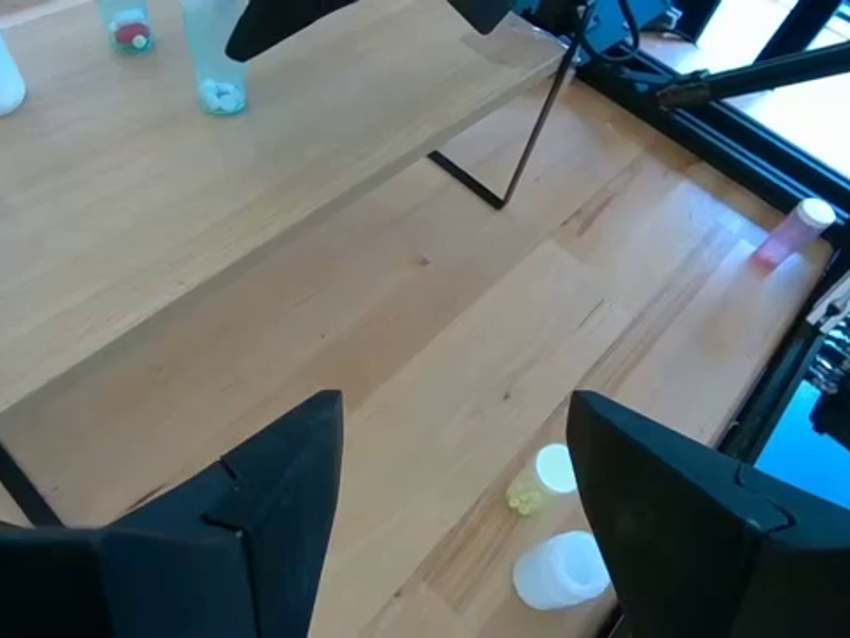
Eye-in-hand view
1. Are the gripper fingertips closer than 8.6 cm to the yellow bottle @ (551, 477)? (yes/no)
no
